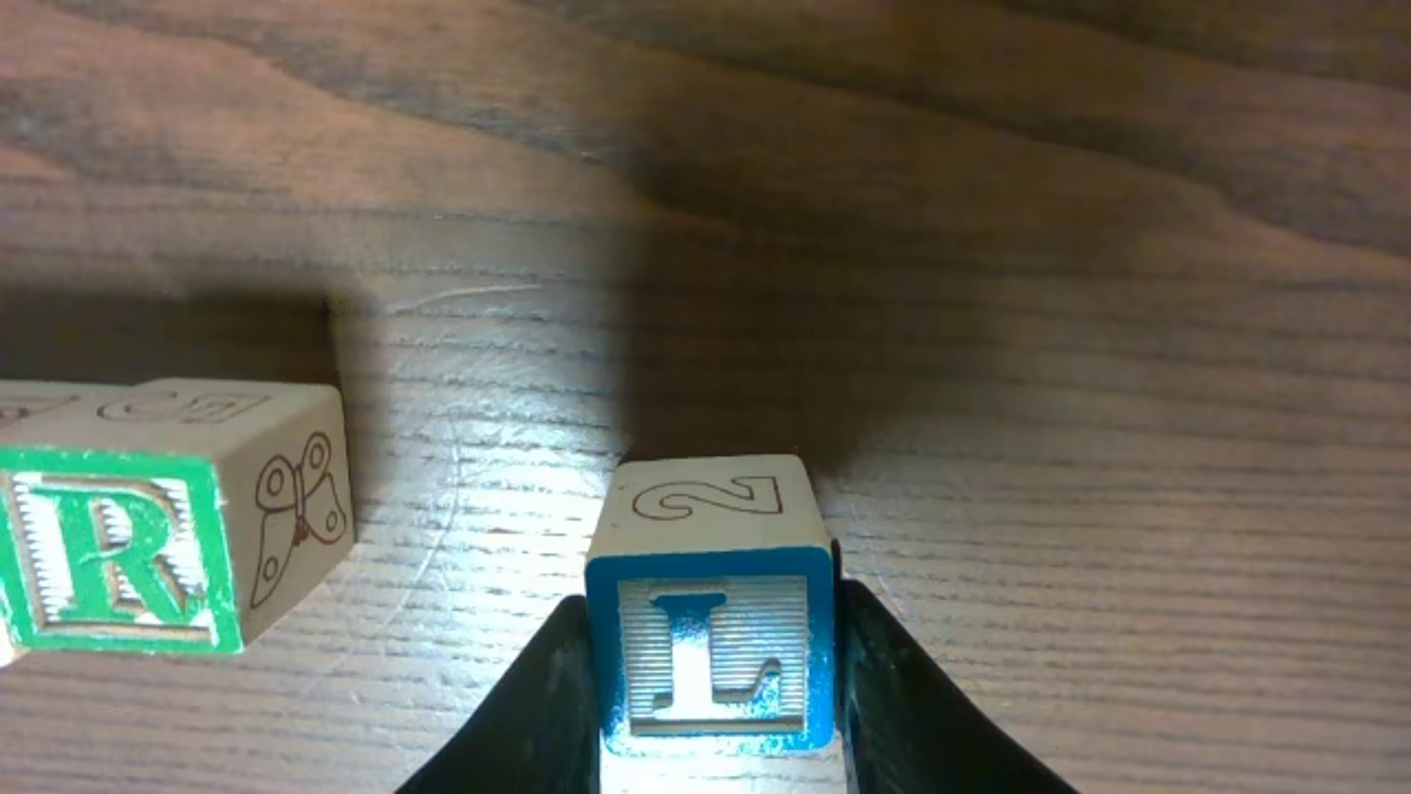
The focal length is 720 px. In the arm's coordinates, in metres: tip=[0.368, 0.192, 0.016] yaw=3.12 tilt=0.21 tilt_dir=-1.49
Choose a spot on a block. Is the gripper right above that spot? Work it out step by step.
Block: pixel (708, 574)
Spot straight below the gripper: (696, 656)
Offset right in the picture ≈ 0.002 m
Offset up in the picture ≈ 0.014 m
Picture right, in the arm's axes = (cos(yaw), sin(yaw)) = (cos(3.12), sin(3.12)) = (-1.000, 0.022)
Picture up, in the arm's axes = (-sin(yaw), cos(yaw)) = (-0.022, -1.000)
Move = offset right · picture right + offset up · picture up = 0.002 · (-1.000, 0.022) + 0.014 · (-0.022, -1.000) = (-0.002, -0.014) m
Target = tip + move = (0.368, 0.192) + (-0.002, -0.014) = (0.366, 0.178) m
Length of the move = √((-0.002)² + (-0.014)²) = 0.014 m
Lined up (within 0.02 m)? 0.014 < 0.02, so yes
